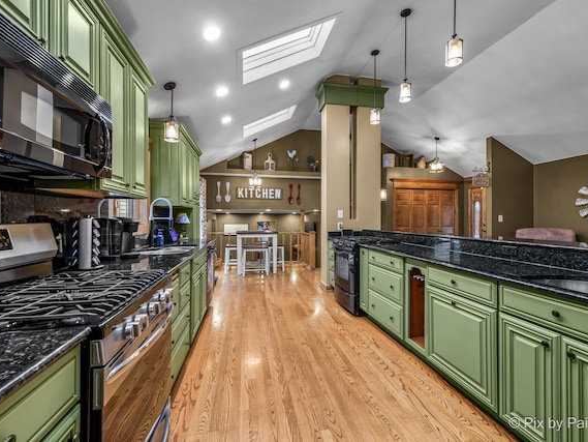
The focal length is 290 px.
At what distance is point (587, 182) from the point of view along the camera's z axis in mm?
5024

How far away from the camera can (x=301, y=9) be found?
247cm

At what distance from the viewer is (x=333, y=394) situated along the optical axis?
75.1 inches

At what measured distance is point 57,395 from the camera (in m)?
0.72

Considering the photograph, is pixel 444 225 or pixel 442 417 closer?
pixel 442 417

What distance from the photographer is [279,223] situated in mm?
7937

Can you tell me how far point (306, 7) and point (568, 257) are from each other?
266 cm

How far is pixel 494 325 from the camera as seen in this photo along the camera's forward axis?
157cm

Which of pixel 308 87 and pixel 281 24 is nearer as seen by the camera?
pixel 281 24

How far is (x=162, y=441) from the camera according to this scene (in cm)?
136

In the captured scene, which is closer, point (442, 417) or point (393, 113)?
point (442, 417)

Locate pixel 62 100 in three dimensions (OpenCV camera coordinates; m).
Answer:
(-0.88, -0.46, 1.13)

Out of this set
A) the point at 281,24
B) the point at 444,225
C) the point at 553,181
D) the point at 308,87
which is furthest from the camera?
the point at 444,225

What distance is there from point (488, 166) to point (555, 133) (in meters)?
1.20

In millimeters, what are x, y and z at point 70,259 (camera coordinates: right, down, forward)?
(-1238, 212, 1650)

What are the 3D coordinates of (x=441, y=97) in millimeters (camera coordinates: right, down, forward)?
(2711, -2253, 5326)

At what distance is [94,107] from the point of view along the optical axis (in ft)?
4.46

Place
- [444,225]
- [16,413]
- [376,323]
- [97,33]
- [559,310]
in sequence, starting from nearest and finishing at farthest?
[16,413] < [559,310] < [97,33] < [376,323] < [444,225]

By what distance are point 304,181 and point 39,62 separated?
22.6 ft

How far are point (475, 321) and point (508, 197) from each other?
5492 mm

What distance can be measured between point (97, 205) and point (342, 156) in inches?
137

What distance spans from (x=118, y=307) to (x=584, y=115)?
6.17 meters

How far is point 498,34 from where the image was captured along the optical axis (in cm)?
363
